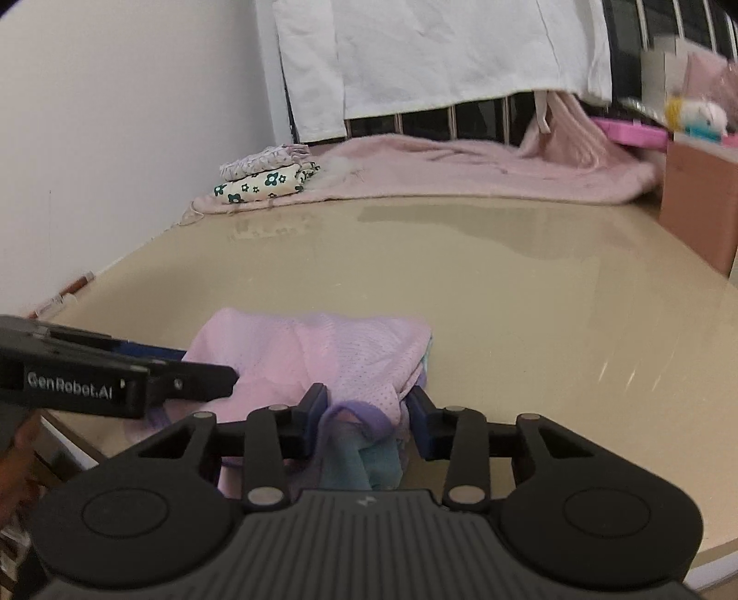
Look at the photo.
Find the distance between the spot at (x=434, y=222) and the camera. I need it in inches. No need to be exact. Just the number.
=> 16
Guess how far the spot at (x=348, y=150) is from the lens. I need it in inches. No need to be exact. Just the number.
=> 28
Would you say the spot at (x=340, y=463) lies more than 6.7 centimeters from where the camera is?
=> Yes
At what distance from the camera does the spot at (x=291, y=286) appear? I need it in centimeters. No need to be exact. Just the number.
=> 30
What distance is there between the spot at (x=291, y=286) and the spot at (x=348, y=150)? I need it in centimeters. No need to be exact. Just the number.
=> 52
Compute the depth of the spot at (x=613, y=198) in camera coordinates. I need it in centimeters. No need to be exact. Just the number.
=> 41
